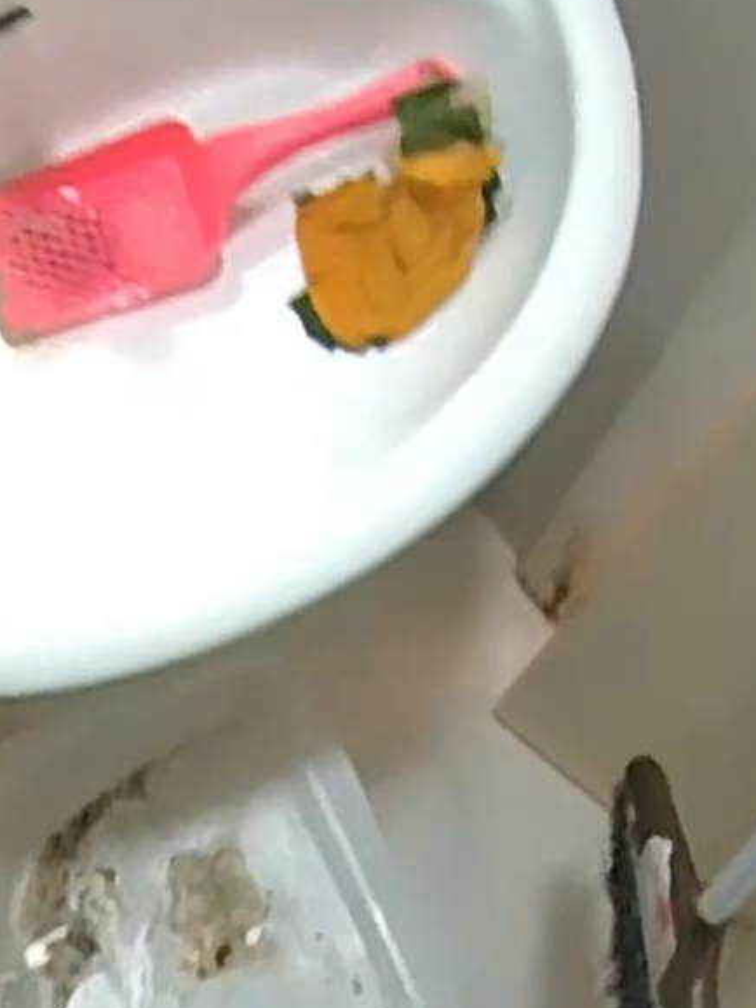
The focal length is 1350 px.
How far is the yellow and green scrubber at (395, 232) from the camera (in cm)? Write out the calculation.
Edge pixels: (290, 308), (487, 119)
Actual span ≈ 13.7 cm
Span in pixels = √((487 - 290)² + (308 - 119)²) = 273 px
Depth = focal length · actual span / span in pixels = 1350 · 13.7 / 273 = 67.7 cm
